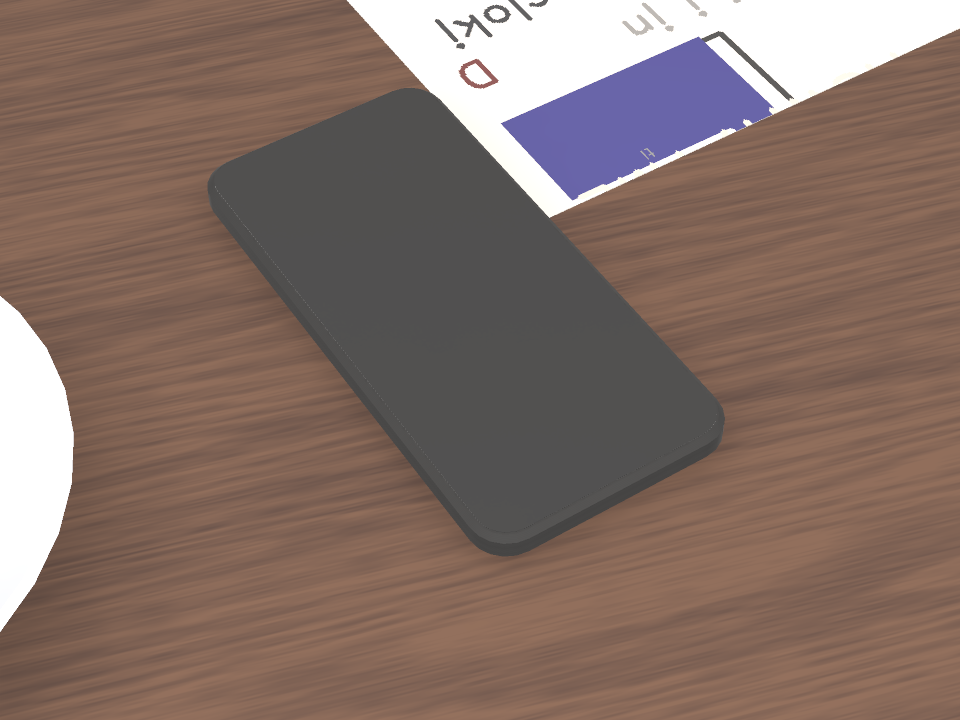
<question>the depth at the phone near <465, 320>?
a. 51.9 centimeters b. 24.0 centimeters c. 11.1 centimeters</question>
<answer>a</answer>
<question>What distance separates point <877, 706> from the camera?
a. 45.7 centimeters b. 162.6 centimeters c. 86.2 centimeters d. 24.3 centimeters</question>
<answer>a</answer>
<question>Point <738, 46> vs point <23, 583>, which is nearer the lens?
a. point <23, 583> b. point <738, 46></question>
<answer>a</answer>
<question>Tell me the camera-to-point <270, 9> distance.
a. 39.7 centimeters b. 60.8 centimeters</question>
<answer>b</answer>
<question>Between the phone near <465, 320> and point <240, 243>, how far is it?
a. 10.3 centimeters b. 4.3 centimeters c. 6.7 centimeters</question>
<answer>c</answer>
